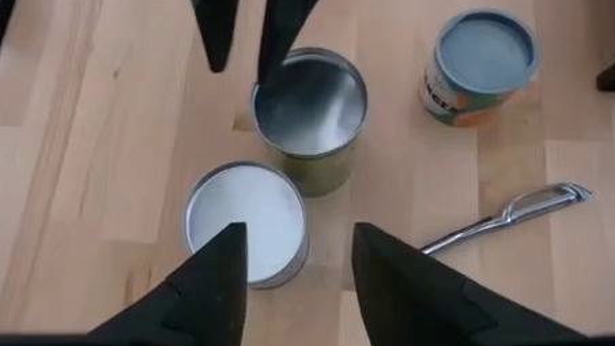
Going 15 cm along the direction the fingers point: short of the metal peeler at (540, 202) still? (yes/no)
Yes.
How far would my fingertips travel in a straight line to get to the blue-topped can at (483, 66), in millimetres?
About 253 mm from the blue-topped can at (483, 66).
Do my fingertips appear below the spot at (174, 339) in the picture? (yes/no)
No.
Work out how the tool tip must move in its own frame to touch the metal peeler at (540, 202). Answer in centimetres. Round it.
In the gripper's frame, the offset from the fingertips to the metal peeler at (540, 202) is 19 cm to the right, 7 cm down and 19 cm forward.
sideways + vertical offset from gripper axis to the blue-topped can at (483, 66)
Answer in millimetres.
It's 143 mm to the right and 21 mm up.
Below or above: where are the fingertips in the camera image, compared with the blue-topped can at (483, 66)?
The fingertips appear below the blue-topped can at (483, 66) in the camera image.
